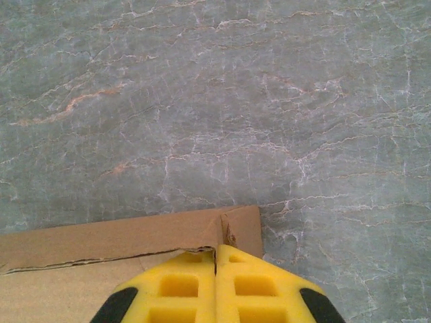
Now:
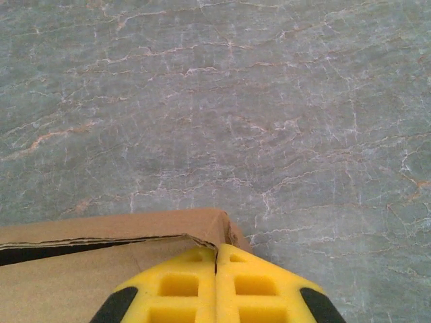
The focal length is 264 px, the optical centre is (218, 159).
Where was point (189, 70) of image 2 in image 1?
[221, 24]
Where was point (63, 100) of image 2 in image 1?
[92, 60]
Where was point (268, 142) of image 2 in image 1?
[306, 105]
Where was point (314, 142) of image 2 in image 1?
[358, 105]
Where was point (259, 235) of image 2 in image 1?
[294, 201]
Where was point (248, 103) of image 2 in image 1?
[286, 60]
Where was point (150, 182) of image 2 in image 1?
[183, 145]
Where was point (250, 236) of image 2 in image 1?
[285, 202]
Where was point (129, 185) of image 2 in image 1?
[163, 148]
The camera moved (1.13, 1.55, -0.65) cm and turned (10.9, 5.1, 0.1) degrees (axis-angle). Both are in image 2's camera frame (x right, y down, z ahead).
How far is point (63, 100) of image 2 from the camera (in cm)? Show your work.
In image 1: (92, 60)
Lens distortion: small
Corrected for the turn = (92, 60) rotated by (-10.9, -5.1, -0.1) degrees = (69, 111)
Parallax in y = 111 - 100 = 11 px
Pixels from centre = 111 - 159 = -48 px
Depth = (focal length * move down - pixels from centre * move ahead) / parallax = (264 * 1.55 - (-48) * (-0.65)) / 11 = (409.2 - 31.2) / 11 = 378 / 11 = 34.4 cm
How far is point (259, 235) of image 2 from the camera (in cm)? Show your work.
In image 1: (294, 201)
Lens distortion: small
Corrected for the turn = (294, 201) rotated by (-10.9, -5.1, -0.1) degrees = (272, 253)
Parallax in y = 253 - 235 = 18 px
Pixels from centre = 253 - 159 = 94 px
Depth = (focal length * move down - pixels from centre * move ahead) / parallax = (264 * 1.55 - 94 * (-0.65)) / 18 = (409.2 - (-61.1)) / 18 = 470.3 / 18 = 26.1 cm
